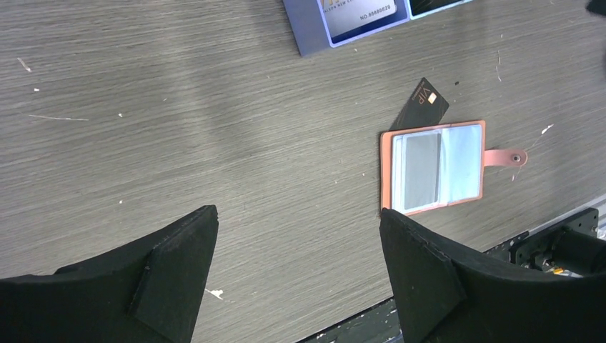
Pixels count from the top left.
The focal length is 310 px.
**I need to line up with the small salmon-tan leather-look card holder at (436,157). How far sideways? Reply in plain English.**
Around 16.4 centimetres right.

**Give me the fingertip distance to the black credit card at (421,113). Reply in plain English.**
About 26.7 centimetres.

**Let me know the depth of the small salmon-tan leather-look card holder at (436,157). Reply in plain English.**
Its depth is about 36.9 centimetres.

